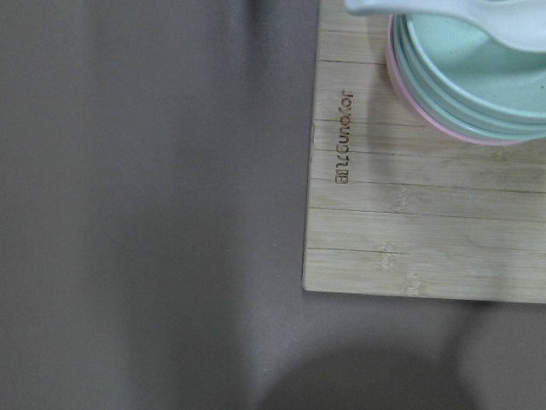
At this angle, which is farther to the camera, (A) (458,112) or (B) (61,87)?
(B) (61,87)

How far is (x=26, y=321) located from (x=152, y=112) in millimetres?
196

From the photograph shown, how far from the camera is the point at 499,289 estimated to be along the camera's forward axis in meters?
0.30

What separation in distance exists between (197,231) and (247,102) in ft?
0.36

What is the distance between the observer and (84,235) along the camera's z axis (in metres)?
0.31

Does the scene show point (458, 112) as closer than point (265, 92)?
Yes

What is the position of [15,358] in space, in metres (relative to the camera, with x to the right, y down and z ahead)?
(-0.208, 0.124, 0.316)

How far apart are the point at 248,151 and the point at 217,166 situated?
27mm

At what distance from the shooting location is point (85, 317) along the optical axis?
31.5 cm

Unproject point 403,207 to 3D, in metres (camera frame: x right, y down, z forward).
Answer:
(0.099, 0.003, 0.302)

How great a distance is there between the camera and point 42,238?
0.31 m

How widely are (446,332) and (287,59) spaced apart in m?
0.25

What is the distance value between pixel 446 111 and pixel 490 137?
0.094 ft

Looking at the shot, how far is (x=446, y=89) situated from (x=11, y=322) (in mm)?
355

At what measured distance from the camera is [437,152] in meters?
0.30

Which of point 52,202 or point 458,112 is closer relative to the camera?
point 458,112

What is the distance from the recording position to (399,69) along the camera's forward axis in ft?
0.77

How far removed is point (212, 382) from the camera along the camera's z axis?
315 millimetres

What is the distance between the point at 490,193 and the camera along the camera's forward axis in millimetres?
302

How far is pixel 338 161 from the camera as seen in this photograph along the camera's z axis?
11.84 inches

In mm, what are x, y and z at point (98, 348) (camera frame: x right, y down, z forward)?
(-140, 115, 315)
